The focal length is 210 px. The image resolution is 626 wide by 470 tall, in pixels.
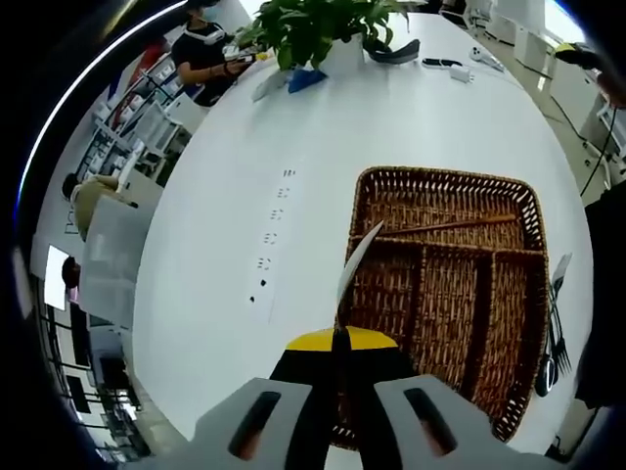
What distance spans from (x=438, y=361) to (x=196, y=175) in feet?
2.24

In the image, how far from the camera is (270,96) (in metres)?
0.51

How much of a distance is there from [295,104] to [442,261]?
49.0 cm

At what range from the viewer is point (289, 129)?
40.4 cm

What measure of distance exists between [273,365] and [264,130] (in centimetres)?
49.3

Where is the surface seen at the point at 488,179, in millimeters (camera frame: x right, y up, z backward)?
(197, 77, -196)

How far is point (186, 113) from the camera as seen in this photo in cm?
170.2

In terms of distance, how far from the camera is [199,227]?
392 mm

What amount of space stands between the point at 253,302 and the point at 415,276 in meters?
0.23

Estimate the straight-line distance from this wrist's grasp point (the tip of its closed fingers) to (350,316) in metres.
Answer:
0.12

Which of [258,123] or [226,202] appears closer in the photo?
[226,202]

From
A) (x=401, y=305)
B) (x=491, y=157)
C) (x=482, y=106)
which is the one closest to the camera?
(x=401, y=305)

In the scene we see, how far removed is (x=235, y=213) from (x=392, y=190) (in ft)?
0.94

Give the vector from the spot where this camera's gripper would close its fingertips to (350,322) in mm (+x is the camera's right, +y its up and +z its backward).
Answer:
(25, -48, -111)

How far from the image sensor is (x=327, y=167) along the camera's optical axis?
0.33 m

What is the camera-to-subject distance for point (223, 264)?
333mm

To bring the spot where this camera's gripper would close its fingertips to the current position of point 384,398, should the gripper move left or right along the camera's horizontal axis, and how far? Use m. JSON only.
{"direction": "right", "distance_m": 0.020}

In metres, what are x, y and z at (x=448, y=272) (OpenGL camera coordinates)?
(0.141, -0.038, -0.219)

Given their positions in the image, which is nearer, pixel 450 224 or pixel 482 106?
pixel 450 224

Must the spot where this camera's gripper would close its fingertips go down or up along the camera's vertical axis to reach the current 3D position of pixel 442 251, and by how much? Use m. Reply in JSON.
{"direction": "up", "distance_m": 0.039}

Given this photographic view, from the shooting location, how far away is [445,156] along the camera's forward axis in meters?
0.27

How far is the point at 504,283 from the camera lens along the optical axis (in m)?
0.19

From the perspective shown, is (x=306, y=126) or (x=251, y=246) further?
(x=306, y=126)

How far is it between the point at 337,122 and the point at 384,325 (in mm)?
368

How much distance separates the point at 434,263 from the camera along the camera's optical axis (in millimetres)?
228

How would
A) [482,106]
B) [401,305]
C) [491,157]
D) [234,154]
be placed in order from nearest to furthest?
1. [401,305]
2. [491,157]
3. [482,106]
4. [234,154]

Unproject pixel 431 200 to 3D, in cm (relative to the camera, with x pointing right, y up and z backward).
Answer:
(13.6, 5.6, -25.5)
